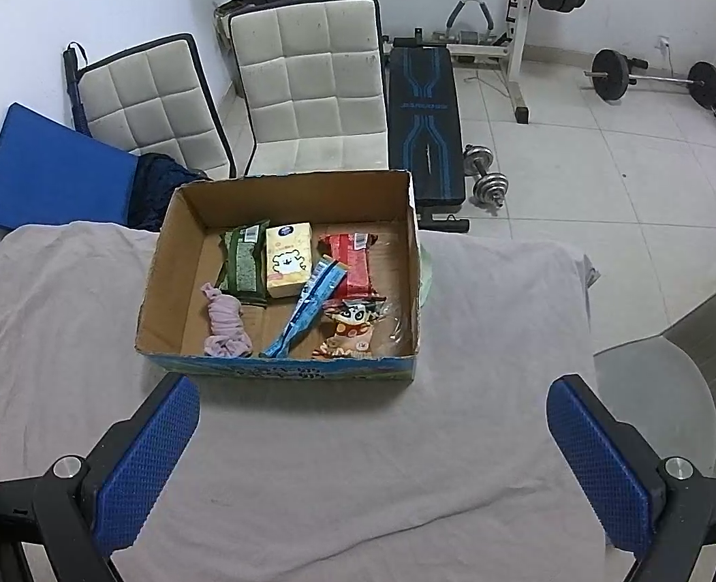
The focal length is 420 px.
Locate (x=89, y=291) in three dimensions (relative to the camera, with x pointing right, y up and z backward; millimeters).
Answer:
(-489, -10, -655)

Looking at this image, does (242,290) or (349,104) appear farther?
(349,104)

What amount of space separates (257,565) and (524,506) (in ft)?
1.15

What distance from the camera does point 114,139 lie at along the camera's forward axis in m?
1.12

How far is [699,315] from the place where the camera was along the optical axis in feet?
2.49

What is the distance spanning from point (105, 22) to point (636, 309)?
2175 mm

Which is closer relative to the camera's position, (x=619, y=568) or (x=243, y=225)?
(x=619, y=568)

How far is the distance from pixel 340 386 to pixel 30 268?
0.69 metres

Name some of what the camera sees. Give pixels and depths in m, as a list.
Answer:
- cartoon snack bag [349, 329]: 0.552 m
- cardboard box [171, 264]: 0.591 m
- cloth-covered table [55, 298]: 0.648 m
- red packet [355, 261]: 0.612 m
- green packet [246, 261]: 0.622 m
- yellow tissue pack [290, 268]: 0.606 m

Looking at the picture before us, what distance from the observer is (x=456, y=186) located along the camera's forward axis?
144.5cm

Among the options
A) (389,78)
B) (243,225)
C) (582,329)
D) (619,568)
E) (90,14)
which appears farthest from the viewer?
(389,78)

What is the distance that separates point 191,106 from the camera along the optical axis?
108.2cm

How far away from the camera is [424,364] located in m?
0.57

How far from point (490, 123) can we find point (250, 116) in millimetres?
1138

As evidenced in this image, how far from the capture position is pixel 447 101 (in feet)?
5.32

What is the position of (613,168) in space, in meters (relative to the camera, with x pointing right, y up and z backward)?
(1.170, 0.539, -1.607)

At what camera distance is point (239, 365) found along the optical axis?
20.15 inches

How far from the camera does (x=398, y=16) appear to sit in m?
1.84
